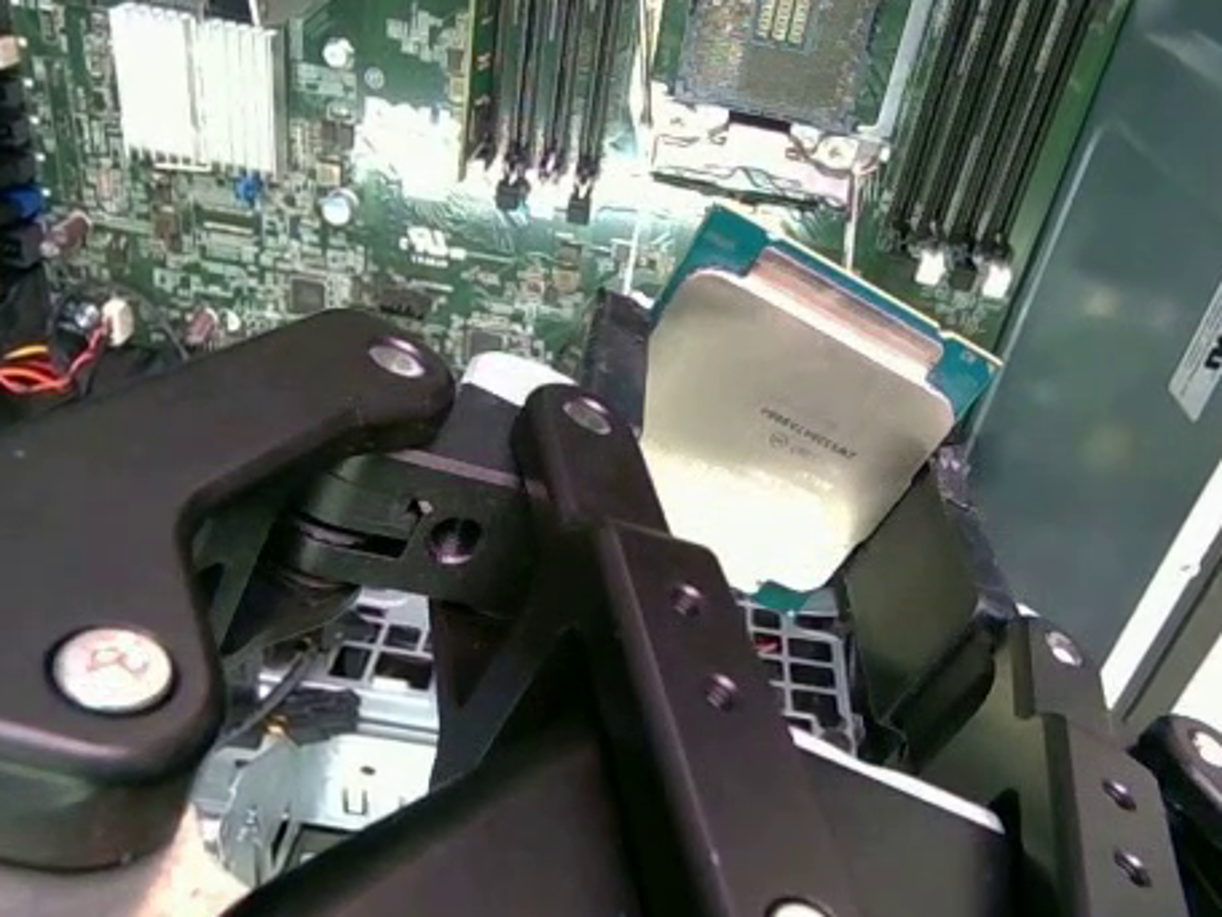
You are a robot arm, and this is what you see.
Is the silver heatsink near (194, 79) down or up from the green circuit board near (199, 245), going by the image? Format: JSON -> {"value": "up"}
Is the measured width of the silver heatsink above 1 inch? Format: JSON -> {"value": true}
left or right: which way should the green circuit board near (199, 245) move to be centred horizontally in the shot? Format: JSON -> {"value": "right"}
